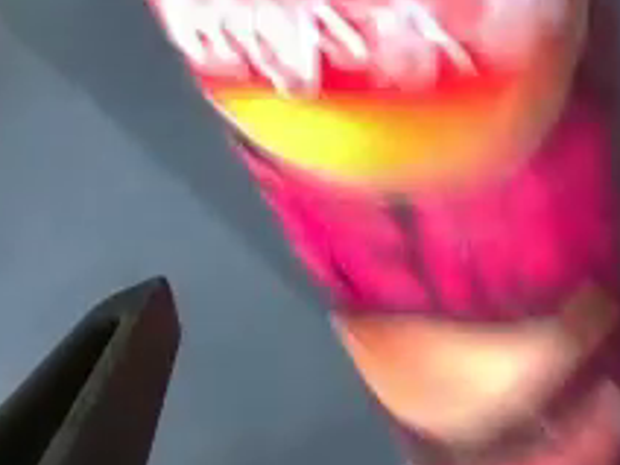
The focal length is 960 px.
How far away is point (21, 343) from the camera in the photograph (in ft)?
1.042

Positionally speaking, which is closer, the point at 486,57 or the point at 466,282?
the point at 486,57

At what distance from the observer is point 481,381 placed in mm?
157

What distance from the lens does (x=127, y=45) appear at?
40.4 cm

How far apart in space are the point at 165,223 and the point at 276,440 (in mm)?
99

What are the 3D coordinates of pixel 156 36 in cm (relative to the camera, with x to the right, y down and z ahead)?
(-5.9, -7.6, 40.4)

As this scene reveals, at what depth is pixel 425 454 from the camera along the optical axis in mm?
188

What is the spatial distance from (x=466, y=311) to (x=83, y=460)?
0.209 feet

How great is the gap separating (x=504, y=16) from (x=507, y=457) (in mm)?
100

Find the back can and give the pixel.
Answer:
(425, 168)

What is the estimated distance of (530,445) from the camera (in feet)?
0.566

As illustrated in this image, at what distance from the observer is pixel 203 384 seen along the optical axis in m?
0.285

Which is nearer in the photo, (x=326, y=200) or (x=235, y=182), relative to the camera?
(x=326, y=200)

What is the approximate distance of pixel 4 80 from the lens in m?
0.412

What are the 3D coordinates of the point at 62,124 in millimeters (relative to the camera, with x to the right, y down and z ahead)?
(-91, -39, 384)

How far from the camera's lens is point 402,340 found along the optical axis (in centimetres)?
15.3

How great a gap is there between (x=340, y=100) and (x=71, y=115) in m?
0.291

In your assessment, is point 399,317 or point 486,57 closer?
point 486,57
